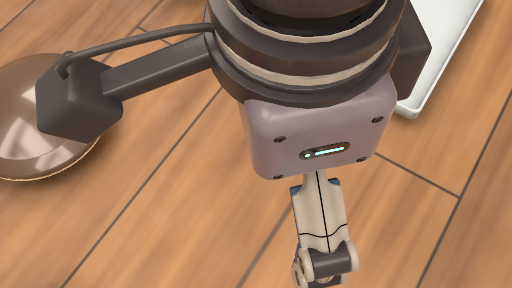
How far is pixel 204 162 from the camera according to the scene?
0.47m

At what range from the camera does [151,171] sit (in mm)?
470

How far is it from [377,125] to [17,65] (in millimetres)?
435

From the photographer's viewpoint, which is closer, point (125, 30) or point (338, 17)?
point (338, 17)

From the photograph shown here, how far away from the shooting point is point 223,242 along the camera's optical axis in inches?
17.19

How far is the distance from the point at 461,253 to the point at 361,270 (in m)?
0.09

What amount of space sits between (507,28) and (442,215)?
0.801ft

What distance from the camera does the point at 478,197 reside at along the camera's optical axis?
45.1 cm

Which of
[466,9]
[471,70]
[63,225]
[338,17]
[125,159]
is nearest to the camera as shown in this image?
[338,17]

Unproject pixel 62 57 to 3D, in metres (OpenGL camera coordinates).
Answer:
(-0.069, 0.031, -0.171)

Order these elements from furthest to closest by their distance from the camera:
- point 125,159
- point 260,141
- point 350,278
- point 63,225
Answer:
point 125,159 → point 63,225 → point 350,278 → point 260,141

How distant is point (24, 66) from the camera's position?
19.15 inches

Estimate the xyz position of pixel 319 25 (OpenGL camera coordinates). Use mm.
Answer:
(18, 34, -137)

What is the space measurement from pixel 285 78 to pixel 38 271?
0.37 meters

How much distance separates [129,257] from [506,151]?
1.223ft

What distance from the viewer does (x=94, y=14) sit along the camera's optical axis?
0.56 metres

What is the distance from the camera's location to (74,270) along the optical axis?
16.84 inches

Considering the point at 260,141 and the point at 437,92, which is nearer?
the point at 260,141

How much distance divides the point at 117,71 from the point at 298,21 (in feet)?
0.24

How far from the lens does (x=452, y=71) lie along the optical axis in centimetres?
51.6

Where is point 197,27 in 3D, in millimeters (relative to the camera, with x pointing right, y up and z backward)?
(-19, 39, -160)

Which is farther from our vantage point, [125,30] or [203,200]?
[125,30]

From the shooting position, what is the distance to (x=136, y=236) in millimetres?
441
